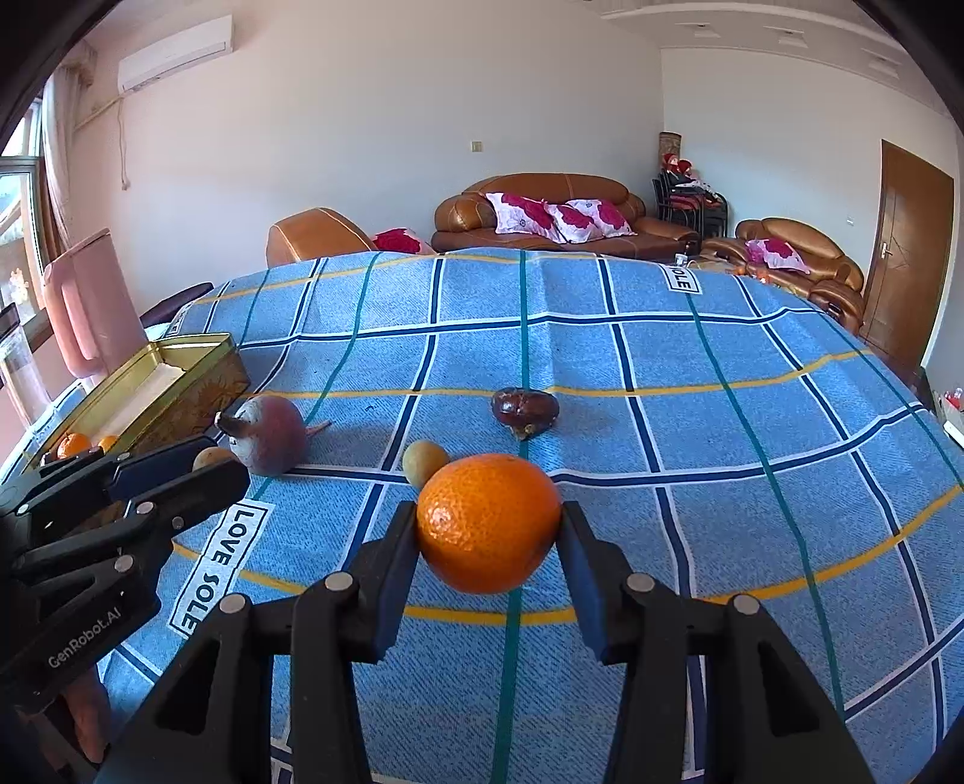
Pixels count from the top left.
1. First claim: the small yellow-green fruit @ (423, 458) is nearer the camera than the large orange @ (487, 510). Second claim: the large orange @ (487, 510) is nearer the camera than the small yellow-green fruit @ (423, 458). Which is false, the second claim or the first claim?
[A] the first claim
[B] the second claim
A
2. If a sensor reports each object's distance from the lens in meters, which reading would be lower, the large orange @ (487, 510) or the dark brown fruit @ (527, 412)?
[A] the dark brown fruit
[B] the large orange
B
